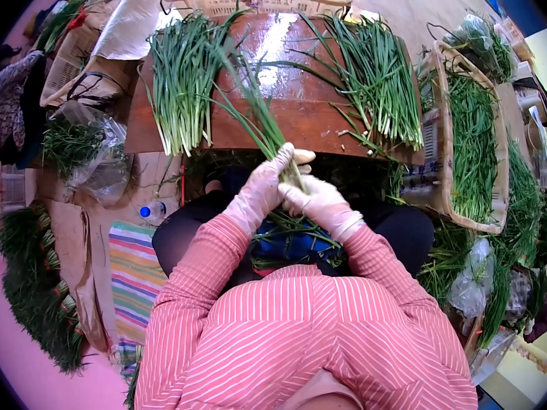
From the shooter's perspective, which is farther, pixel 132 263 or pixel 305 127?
pixel 132 263

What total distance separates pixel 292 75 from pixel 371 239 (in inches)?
15.15

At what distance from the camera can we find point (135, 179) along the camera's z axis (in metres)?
0.79

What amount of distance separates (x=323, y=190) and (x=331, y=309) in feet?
0.60

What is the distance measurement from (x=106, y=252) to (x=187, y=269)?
0.93 metres

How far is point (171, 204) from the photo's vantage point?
2.606 ft

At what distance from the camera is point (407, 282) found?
266mm

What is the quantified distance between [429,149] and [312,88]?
44.4cm

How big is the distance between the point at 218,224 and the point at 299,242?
0.39m

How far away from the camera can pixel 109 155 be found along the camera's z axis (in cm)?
61.4

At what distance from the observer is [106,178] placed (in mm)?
674

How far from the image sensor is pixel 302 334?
17.8 centimetres

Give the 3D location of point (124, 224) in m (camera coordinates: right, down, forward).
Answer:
(-0.679, 0.088, 0.778)

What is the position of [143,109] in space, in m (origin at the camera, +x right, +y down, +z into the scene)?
(-0.327, -0.239, 0.411)

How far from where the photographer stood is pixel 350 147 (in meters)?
0.43

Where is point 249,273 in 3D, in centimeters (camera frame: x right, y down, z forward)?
(-5.0, 14.2, 41.6)

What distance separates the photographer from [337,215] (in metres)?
0.30

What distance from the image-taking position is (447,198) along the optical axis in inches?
16.64

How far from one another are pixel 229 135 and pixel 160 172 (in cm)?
52.0
